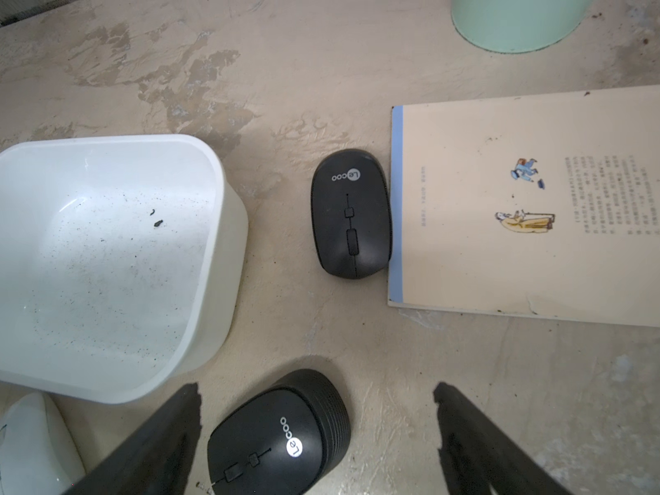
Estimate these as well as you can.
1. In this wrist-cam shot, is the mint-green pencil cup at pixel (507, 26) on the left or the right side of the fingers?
right
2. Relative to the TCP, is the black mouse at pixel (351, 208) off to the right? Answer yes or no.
yes
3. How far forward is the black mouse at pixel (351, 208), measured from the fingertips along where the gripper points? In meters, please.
approximately 0.125 m
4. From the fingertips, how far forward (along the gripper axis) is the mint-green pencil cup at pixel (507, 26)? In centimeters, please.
approximately 21.2 cm
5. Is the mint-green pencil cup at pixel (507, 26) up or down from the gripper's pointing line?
up
